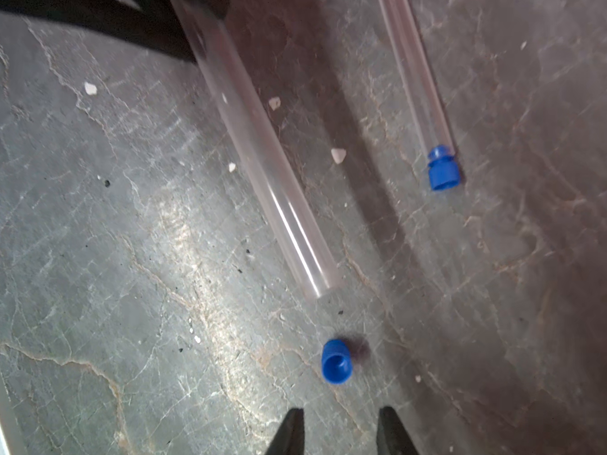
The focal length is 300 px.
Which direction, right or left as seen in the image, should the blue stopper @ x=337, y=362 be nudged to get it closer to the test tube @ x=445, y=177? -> right
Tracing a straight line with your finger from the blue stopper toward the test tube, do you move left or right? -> right
